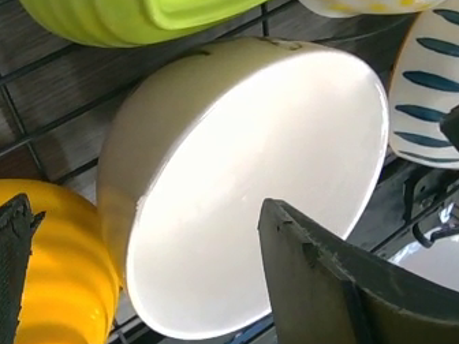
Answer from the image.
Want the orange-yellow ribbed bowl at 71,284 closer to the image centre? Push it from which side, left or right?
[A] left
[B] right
A
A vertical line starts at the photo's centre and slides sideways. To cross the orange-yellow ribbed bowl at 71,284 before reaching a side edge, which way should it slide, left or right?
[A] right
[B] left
B
